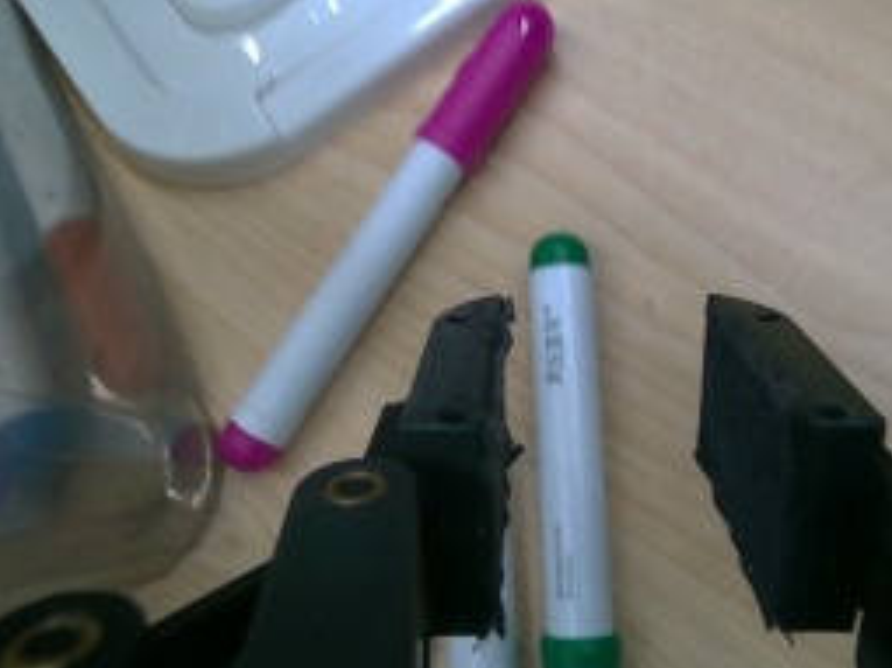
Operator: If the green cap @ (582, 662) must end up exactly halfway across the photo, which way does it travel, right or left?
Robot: left
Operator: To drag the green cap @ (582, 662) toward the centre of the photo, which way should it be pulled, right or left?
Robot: left
